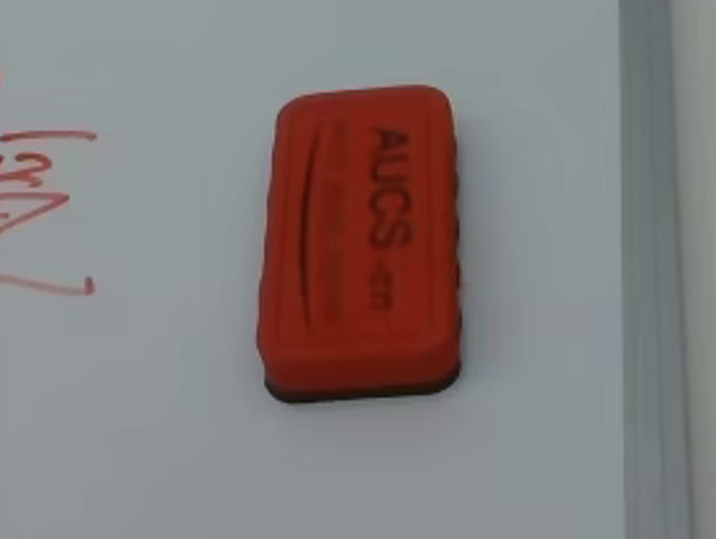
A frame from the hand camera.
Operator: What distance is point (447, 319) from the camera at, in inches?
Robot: Approx. 17.3 in.
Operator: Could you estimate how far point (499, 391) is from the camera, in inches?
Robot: Approx. 17.6 in.
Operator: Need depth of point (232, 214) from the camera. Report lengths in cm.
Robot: Approx. 50.1 cm.
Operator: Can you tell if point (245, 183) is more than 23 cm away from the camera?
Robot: Yes.
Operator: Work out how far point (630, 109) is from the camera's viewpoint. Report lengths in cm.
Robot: Approx. 50.8 cm.
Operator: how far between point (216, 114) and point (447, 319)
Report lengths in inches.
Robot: Approx. 5.2 in.
